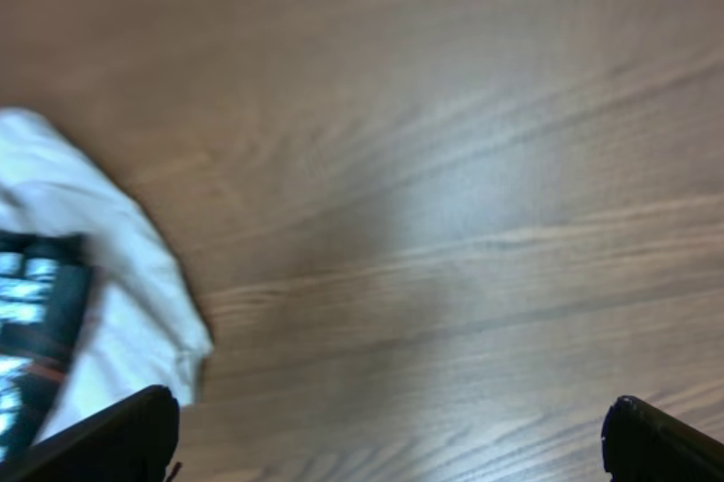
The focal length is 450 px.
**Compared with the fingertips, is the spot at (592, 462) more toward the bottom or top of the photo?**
Bottom.

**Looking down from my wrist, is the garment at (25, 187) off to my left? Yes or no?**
Yes.

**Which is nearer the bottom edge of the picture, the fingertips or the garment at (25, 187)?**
The fingertips.

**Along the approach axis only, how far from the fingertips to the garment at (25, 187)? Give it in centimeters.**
Approx. 25.4 cm.

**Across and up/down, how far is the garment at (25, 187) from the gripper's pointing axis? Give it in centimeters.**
Left: 27.9 cm, down: 3.3 cm.

